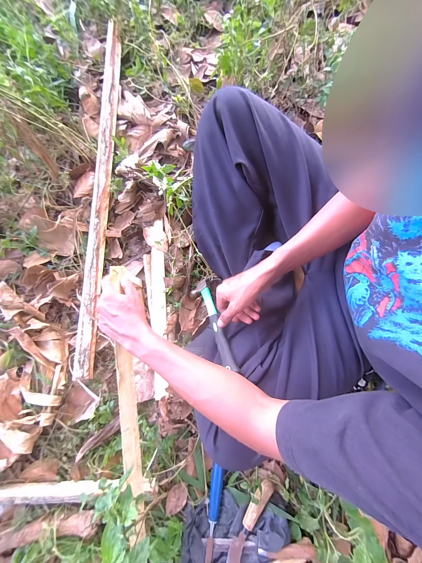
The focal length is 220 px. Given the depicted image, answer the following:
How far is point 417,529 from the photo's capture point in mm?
158

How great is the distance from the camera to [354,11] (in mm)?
709

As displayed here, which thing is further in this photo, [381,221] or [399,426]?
[381,221]

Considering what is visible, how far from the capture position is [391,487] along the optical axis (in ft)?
0.56

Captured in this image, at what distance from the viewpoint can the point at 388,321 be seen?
0.869ft

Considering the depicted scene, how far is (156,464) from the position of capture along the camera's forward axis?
48.9 cm

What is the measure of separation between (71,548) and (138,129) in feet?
3.26

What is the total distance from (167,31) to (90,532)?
132.1 cm

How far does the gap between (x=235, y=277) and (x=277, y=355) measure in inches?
6.26

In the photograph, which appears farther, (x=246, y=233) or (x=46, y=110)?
(x=46, y=110)

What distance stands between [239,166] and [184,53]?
0.60m

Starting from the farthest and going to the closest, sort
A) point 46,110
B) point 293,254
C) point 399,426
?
point 46,110 → point 293,254 → point 399,426

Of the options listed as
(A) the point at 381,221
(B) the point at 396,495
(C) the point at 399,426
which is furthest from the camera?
(A) the point at 381,221

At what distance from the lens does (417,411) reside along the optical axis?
0.671ft

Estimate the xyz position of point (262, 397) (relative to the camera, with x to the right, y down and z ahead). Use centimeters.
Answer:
(7.2, 16.1, 30.0)

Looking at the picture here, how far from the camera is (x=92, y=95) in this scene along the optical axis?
2.138 ft

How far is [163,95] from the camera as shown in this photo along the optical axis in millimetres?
633

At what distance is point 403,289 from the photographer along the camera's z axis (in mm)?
244

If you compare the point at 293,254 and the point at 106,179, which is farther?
the point at 106,179

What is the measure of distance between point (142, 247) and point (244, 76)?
52.4 centimetres

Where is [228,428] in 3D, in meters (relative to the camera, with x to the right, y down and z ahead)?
(0.024, 0.200, 0.293)

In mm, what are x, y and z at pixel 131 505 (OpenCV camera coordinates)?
(-128, 361, 347)

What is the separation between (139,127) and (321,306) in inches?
26.69
